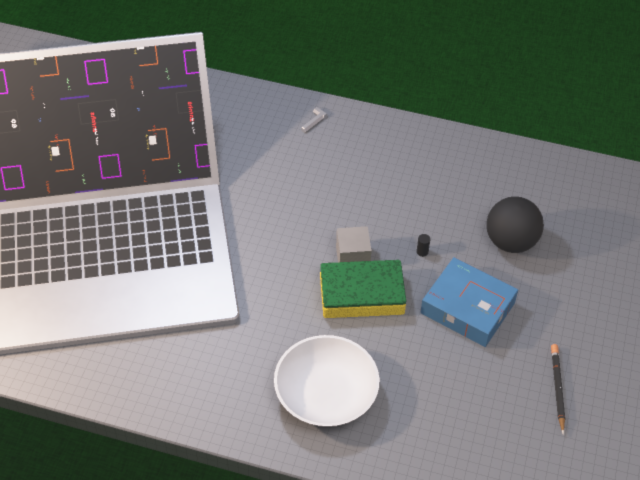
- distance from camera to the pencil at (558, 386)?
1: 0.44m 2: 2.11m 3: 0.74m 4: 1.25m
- 4
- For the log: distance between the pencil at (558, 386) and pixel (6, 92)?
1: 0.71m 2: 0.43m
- 1
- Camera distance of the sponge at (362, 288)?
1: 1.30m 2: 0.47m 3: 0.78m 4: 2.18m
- 1
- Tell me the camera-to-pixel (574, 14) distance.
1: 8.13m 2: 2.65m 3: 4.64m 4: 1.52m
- 2
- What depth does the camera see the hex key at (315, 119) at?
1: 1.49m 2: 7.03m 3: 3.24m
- 1
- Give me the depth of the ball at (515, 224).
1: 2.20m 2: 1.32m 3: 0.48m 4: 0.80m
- 2
